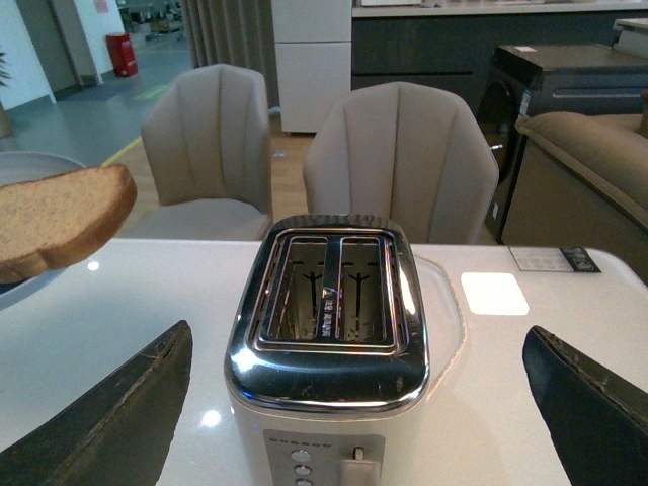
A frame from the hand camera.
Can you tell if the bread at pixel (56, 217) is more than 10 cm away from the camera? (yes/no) yes
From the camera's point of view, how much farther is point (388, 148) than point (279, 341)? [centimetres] 79.7
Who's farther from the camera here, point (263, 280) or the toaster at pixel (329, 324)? point (263, 280)
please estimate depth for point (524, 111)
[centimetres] 173.6
